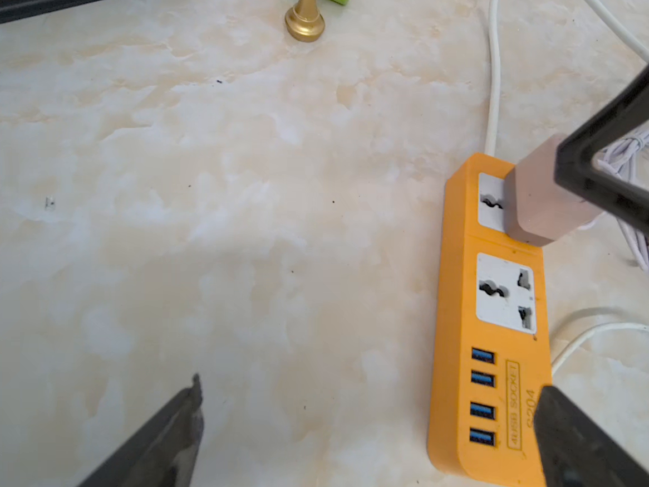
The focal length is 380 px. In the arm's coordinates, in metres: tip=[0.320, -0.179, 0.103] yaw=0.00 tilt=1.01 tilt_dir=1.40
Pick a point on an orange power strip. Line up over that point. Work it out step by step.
Orange power strip: at (493, 349)
Spot straight below the gripper: (318, 417)
Offset right in the picture ≈ 0.076 m
Offset up in the picture ≈ 0.026 m
Picture right, in the arm's axes = (cos(yaw), sin(yaw)) = (cos(0.00), sin(0.00)) = (1.000, 0.000)
Picture up, in the arm's axes = (-sin(yaw), cos(yaw)) = (0.000, 1.000)
Move = offset right · picture right + offset up · picture up = 0.076 · (1.000, 0.000) + 0.026 · (0.000, 1.000) = (0.076, 0.026) m
Goal = tip + move = (0.320, -0.179) + (0.076, 0.026) = (0.396, -0.153) m
Distance to move = √(0.076² + 0.026²) = 0.080 m
Lined up before moving (within 0.02 m)? 0.080 ≥ 0.02, so no
